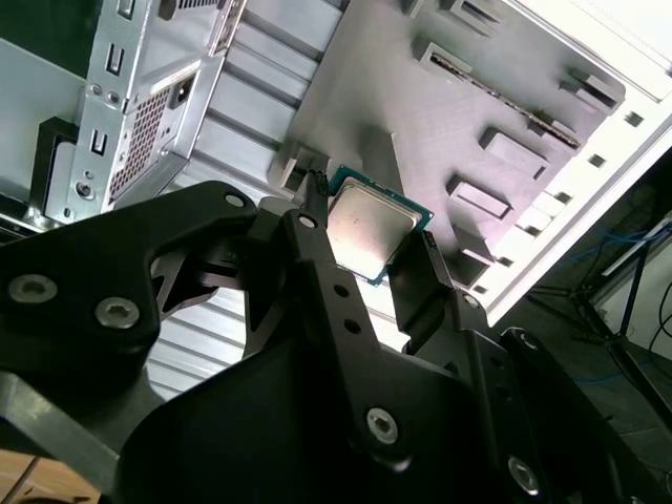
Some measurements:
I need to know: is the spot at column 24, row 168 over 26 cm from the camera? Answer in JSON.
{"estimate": false}
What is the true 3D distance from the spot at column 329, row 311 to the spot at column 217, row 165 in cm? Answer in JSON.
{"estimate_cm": 31.5}
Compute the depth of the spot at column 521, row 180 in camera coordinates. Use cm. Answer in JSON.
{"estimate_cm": 35.6}
